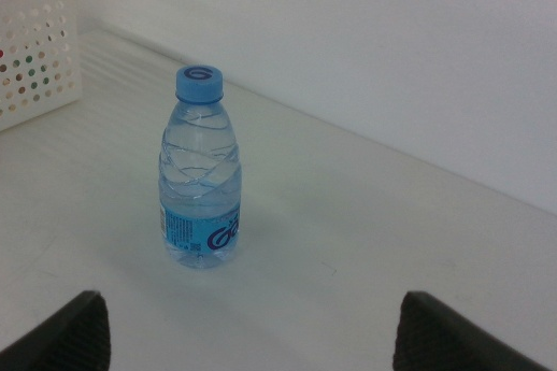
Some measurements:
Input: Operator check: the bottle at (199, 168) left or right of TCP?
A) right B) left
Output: B
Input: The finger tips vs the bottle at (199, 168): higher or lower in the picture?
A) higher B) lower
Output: B
